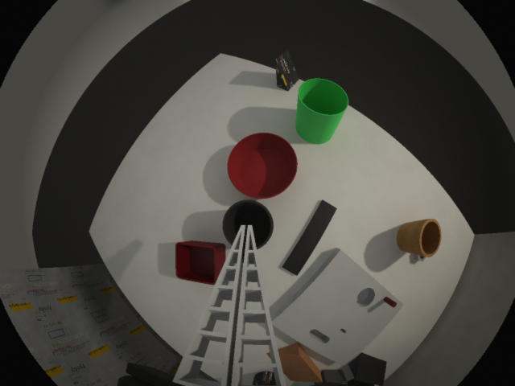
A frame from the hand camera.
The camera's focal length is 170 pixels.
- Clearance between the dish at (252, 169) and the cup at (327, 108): 4cm
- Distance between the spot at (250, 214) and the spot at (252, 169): 7cm
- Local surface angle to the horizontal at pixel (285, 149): 73°
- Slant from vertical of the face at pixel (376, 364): 36°
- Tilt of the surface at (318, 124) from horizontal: 90°
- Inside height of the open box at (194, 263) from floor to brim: 4cm
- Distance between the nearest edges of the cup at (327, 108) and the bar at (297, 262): 9cm
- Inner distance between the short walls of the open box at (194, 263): 6cm
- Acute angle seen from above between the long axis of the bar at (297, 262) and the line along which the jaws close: 59°
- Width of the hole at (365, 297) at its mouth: 3cm
